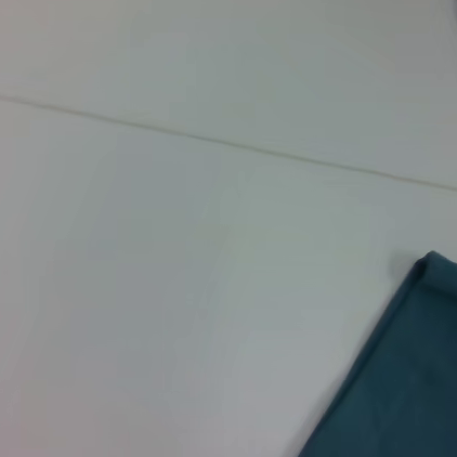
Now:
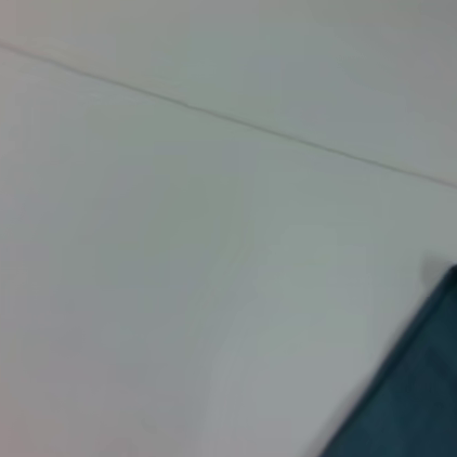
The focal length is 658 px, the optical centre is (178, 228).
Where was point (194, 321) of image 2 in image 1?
[172, 338]
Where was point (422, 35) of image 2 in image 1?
[377, 36]
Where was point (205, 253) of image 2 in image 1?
[179, 272]
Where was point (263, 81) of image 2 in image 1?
[225, 98]
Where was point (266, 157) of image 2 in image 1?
[232, 172]
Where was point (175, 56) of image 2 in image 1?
[138, 82]
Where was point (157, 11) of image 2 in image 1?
[118, 39]
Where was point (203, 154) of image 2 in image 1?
[171, 175]
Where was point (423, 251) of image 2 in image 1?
[389, 248]
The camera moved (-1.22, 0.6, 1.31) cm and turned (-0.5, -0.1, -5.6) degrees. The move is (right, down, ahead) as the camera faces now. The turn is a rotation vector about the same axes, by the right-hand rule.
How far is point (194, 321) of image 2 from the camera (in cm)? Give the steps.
In image 1: (172, 338)
Lens distortion: small
Without the rotation = (172, 338) rotated by (0.5, 0.1, 5.6) degrees = (163, 331)
Shift in x = 163 - 194 = -31 px
Pixels from centre = 163 - 178 = -15 px
Depth = (focal length · move right - pixels from centre · move ahead) / shift = (658 · (-1.22) - (-15) · 1.31) / (-31) = (-802.76 - (-19.65)) / (-31) = -783.11 / (-31) = 25.3 cm
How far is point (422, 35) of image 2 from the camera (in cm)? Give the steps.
In image 1: (377, 36)
Lens distortion: small
Without the rotation = (377, 36) rotated by (0.5, 0.1, 5.6) degrees = (397, 50)
Shift in x = 397 - 422 = -25 px
Pixels from centre = 397 - 178 = 219 px
Depth = (focal length · move right - pixels from centre · move ahead) / shift = (658 · (-1.22) - 219 · 1.31) / (-25) = (-802.76 - 286.89) / (-25) = -1089.65 / (-25) = 43.6 cm
